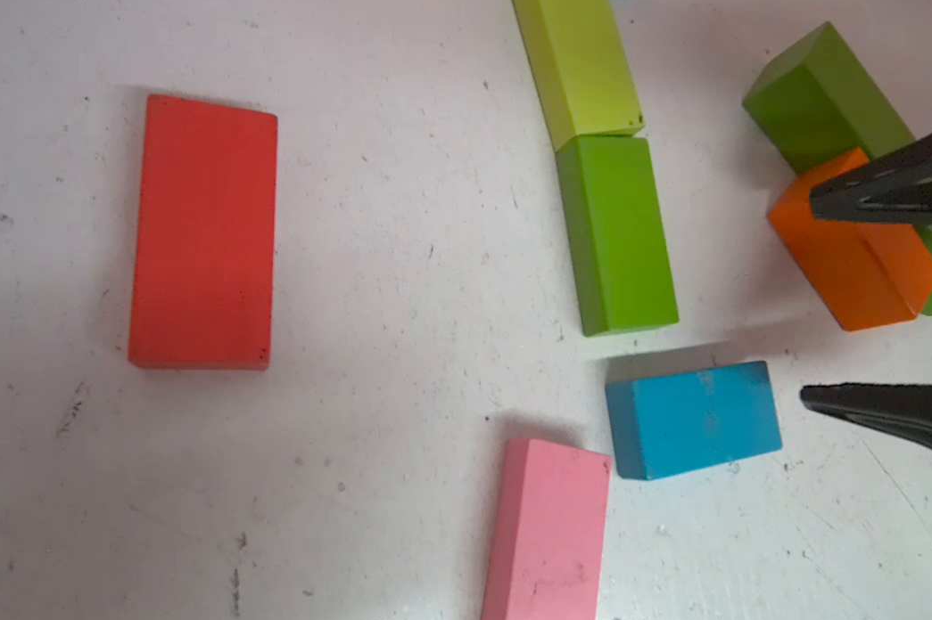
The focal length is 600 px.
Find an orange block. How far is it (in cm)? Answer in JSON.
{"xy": [853, 261], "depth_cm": 22.9}
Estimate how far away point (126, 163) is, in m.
0.150
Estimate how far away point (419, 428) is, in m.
0.169
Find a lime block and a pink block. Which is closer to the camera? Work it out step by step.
Lime block: pixel (573, 42), depth ~ 19.7 cm
Pink block: pixel (542, 565), depth ~ 16.3 cm
Comparison: 16.3 < 19.7
Answer: pink block
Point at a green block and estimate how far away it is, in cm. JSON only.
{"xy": [615, 232], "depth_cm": 19.2}
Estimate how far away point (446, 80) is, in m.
0.192
